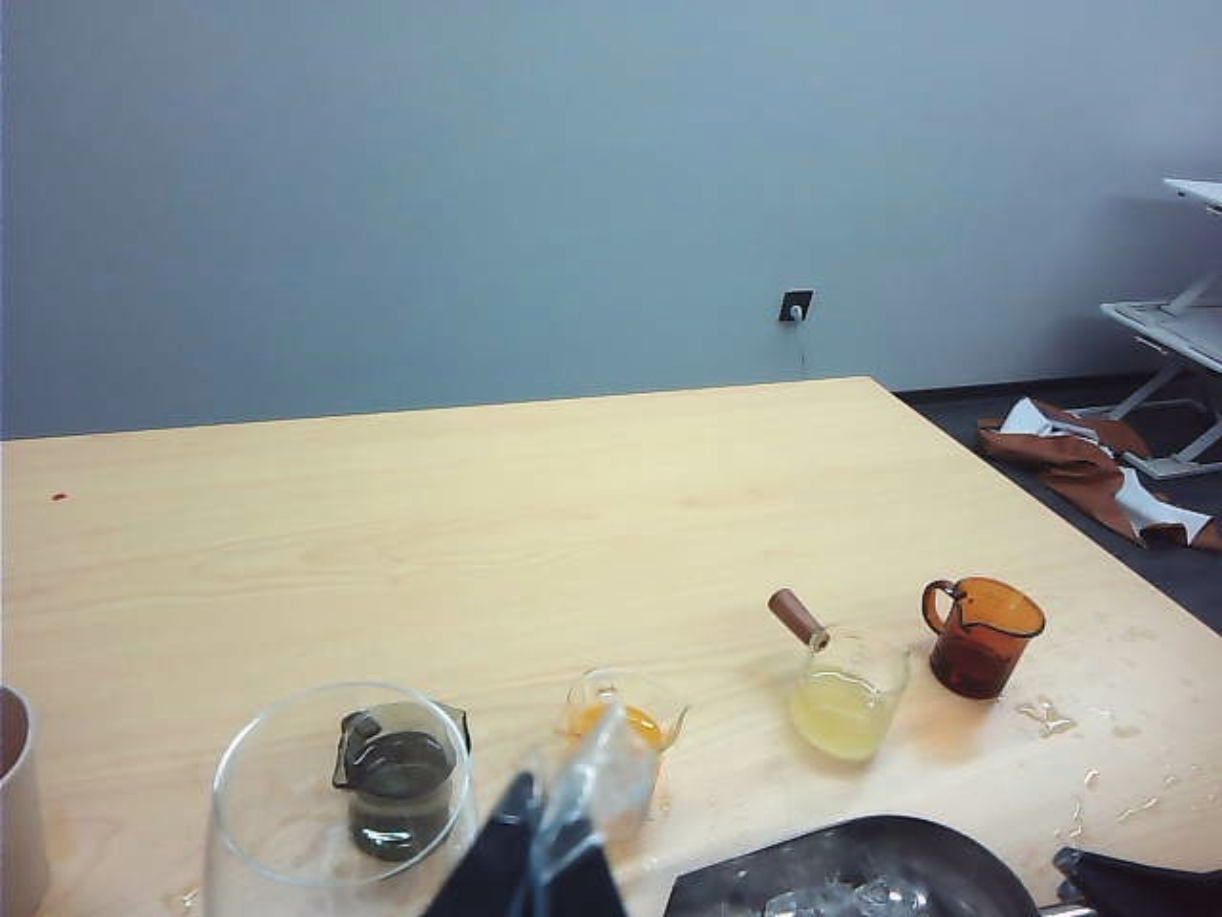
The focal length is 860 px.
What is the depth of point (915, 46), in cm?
214.0
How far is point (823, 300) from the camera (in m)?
2.49
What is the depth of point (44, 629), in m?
0.52
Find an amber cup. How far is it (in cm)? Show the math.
Location: (984, 637)
Edges: (936, 679), (1002, 583)
Size in pixels = √((1002 − 936)² + (679 − 583)²) = 116 px
True size ≈ 7.9 cm
Depth = focal length × true size / size in pixels = 860 × 7.9 / 116 = 58.6 cm
